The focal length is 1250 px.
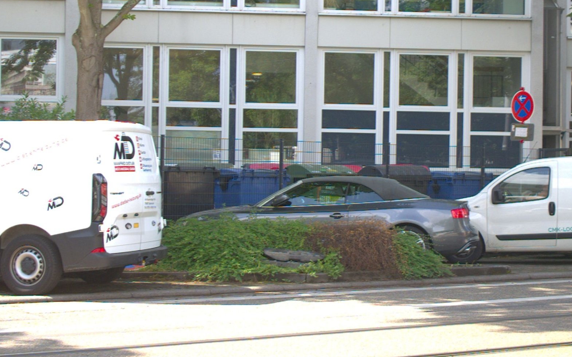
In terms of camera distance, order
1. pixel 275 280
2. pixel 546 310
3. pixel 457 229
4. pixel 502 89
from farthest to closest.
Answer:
pixel 502 89 > pixel 457 229 > pixel 275 280 > pixel 546 310

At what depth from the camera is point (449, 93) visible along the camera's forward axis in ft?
105

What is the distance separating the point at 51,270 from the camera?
44.4ft

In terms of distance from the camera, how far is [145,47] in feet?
95.5

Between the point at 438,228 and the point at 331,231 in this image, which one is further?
the point at 438,228

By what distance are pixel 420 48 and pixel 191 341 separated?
827 inches

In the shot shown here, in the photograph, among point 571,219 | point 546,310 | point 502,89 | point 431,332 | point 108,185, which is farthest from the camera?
point 502,89

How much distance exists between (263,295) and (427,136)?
16.6 m

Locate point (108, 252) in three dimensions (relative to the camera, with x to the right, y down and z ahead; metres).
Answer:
(-1.90, 0.79, 13.30)

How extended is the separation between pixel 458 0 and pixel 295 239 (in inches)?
595

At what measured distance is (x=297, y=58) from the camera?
103 feet

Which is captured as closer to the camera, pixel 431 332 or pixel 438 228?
pixel 431 332

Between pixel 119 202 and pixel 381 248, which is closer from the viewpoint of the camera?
pixel 119 202

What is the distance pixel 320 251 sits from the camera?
16.0 m

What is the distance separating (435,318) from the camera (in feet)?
37.3

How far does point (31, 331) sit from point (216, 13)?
19.6 meters

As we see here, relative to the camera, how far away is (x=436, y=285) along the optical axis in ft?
49.5

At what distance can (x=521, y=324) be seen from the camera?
10960 millimetres

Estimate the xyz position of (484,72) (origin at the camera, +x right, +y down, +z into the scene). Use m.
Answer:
(4.76, -2.53, 29.92)

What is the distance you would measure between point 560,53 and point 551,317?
24347 millimetres

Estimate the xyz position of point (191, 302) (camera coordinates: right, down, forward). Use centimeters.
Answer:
(-96, 125, 1267)

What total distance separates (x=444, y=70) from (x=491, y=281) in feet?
63.0

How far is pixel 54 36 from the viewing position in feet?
89.2
